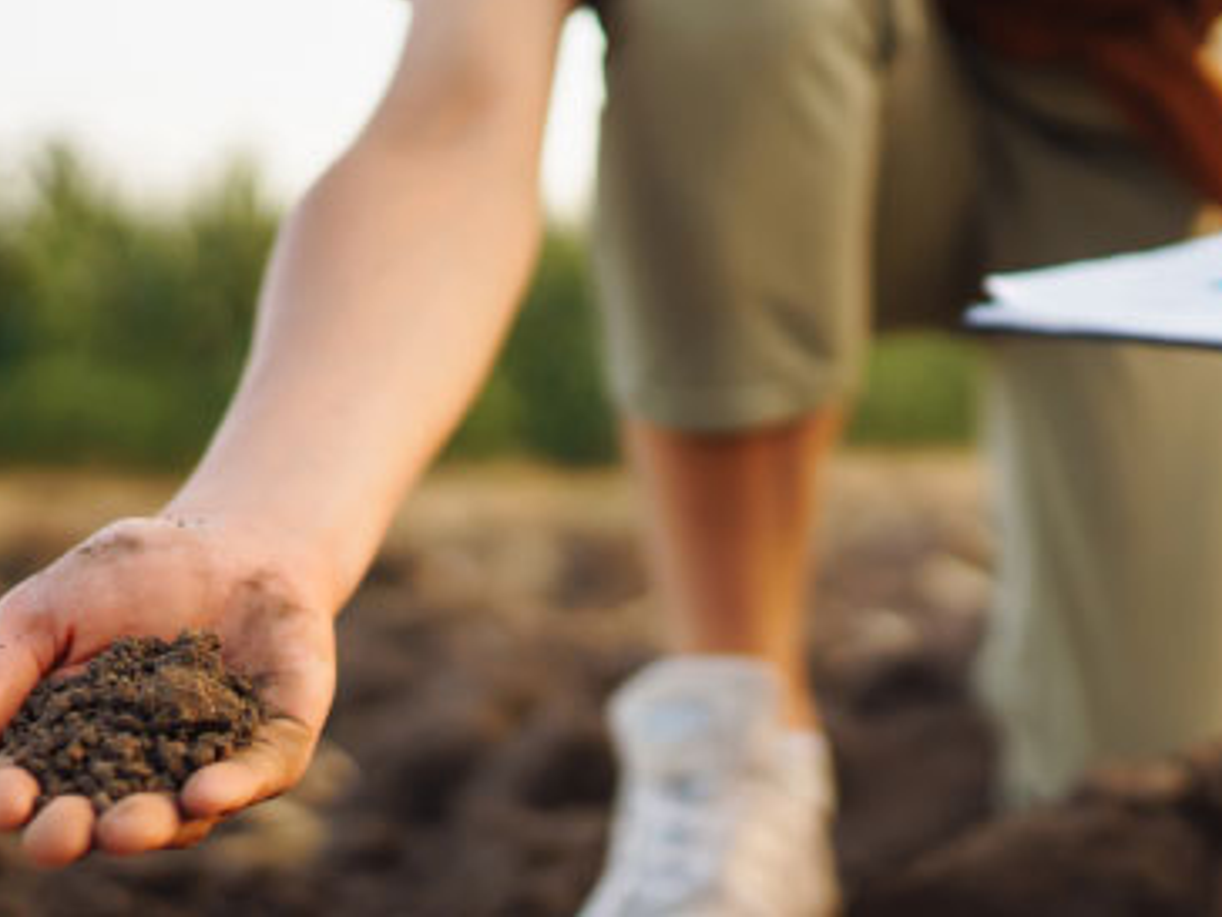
- Please tell me the depth of the clump of soil near column 132, row 720 as seen from the camera. Report lengths in cm.
- 63cm
